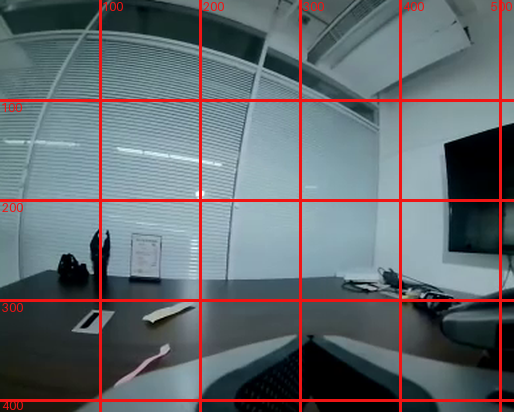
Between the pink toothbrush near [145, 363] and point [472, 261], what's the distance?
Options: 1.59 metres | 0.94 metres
1.59 metres
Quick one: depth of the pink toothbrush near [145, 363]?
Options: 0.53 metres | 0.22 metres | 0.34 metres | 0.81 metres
0.34 metres
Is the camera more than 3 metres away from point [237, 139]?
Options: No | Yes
No
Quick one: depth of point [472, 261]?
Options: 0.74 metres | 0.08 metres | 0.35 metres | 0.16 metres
0.74 metres
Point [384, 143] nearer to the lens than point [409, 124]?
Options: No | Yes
No
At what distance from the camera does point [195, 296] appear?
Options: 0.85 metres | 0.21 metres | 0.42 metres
0.85 metres
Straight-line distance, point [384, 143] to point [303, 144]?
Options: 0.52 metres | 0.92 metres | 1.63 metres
0.92 metres
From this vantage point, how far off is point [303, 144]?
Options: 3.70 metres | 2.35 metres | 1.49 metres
1.49 metres
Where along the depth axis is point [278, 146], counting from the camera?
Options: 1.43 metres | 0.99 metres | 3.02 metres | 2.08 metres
1.43 metres
